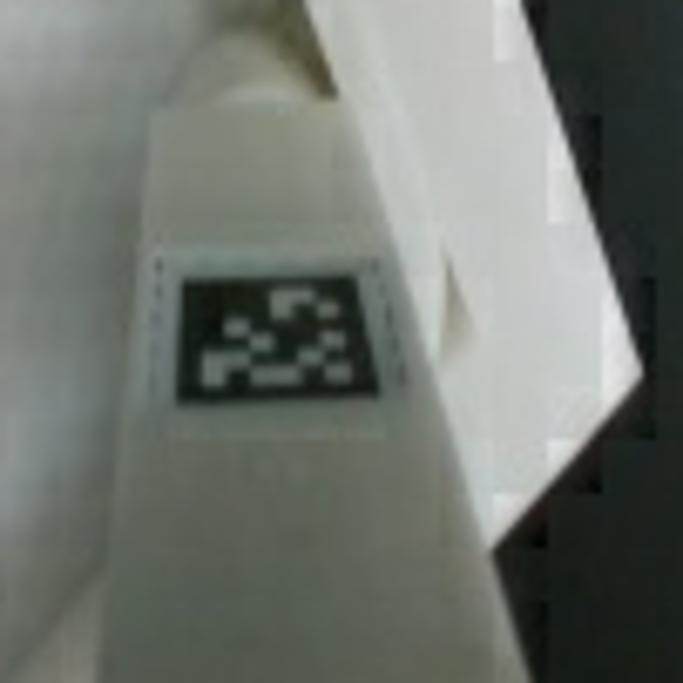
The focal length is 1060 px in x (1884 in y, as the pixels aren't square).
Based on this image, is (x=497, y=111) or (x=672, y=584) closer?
(x=497, y=111)

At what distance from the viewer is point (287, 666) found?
7.5 cm

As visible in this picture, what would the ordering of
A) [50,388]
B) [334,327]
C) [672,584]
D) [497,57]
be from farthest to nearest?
[672,584], [50,388], [497,57], [334,327]

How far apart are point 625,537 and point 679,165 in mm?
42

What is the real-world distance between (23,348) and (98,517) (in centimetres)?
2.3

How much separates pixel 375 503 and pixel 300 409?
0.01 meters

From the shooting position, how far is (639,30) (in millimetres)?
195

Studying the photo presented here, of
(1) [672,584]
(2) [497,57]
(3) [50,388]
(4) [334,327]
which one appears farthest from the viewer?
(1) [672,584]

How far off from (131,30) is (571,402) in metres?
0.08

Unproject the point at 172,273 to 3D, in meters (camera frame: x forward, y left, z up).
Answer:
(0.109, 0.017, 0.004)

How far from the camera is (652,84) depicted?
19.7 cm

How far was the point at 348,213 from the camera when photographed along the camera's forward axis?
120 millimetres

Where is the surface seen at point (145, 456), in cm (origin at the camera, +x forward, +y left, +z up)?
(8.9, 1.7, -0.5)

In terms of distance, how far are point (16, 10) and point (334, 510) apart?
4.45 inches

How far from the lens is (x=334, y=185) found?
0.408 ft

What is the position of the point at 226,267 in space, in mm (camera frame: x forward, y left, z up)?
(110, 12, 4)

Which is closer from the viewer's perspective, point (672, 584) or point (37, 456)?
point (37, 456)

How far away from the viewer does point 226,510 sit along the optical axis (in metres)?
0.09

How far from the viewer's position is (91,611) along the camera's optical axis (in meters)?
0.19

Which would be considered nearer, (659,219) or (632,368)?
(632,368)

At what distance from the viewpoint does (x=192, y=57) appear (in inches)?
7.18

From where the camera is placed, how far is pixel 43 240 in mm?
185
